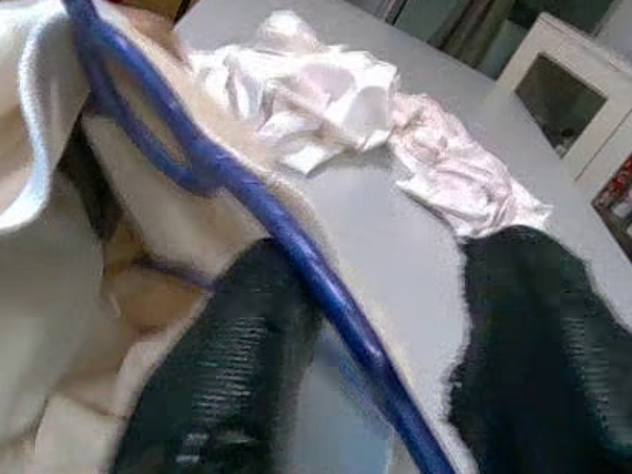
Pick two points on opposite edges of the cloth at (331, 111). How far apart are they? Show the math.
True size ≈ 44.3 cm
Endpoints: (216, 51), (543, 222)
Size in pixels = √((543 − 216)² + (222 − 51)²) = 369 px
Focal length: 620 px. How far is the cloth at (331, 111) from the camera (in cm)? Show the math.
Distance = focal length × true size / size in pixels = 620 × 44.3 / 369 = 74.4 cm
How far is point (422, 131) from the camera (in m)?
0.810
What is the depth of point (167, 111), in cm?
11.2
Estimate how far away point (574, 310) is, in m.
0.071
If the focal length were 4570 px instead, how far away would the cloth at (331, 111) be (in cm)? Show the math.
Distance = focal length × true size / size in pixels = 4570 × 44.3 / 369 = 548.6 cm
